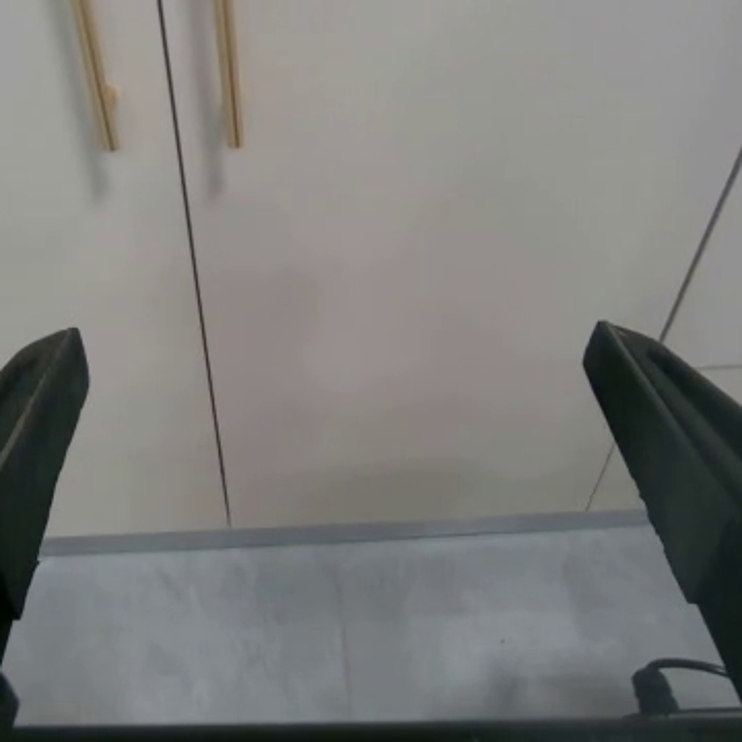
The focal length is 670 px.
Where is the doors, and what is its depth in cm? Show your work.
Position in the image: (460, 246)
Opposite edges: (209, 262), (685, 262)
Span in pixels = 685 - 209 = 476 px
Physical span ~ 38.0 cm
Distance = focal length * physical span / span in pixels = 670 * 38.0 / 476 = 53.5 cm
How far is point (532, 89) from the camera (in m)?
0.435
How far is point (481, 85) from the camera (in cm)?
43.2
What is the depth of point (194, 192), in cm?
47.1
